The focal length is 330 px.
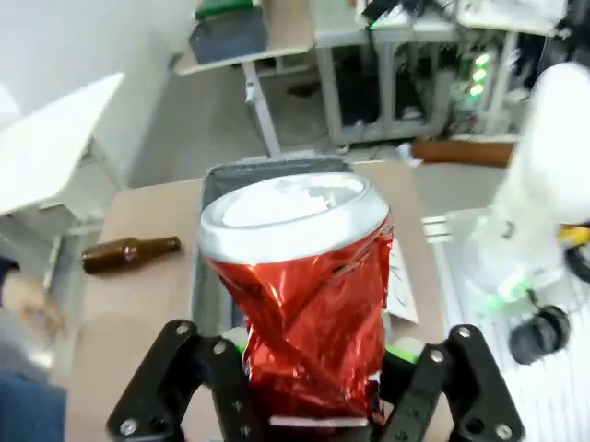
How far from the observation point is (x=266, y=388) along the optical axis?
9.3 cm

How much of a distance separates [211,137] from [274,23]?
856 millimetres

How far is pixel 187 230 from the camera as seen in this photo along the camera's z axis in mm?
559

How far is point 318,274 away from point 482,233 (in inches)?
21.04

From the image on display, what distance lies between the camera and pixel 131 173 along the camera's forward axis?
77.78 inches

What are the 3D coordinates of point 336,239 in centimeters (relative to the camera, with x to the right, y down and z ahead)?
(1.1, 0.4, 9.2)

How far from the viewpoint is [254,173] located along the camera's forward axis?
1.591ft

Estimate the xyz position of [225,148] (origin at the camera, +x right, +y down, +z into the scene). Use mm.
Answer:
(-413, -460, 1928)

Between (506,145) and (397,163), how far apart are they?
1.35 metres

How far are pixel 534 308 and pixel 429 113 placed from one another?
1.31m

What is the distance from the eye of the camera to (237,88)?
227.5 cm

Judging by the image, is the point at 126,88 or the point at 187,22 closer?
the point at 126,88

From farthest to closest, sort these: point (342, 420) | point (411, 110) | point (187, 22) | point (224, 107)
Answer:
point (187, 22) → point (224, 107) → point (411, 110) → point (342, 420)

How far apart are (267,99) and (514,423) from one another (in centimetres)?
214.7

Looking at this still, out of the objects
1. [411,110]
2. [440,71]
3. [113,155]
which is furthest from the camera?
[113,155]

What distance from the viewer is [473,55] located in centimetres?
129.0

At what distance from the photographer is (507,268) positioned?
468 millimetres

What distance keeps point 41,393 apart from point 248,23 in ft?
4.46

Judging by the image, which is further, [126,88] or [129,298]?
[126,88]

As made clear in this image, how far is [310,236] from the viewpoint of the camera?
0.09 m

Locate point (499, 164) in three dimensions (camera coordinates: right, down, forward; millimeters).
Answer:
(1068, -322, 1504)

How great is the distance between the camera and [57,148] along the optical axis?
2.657ft
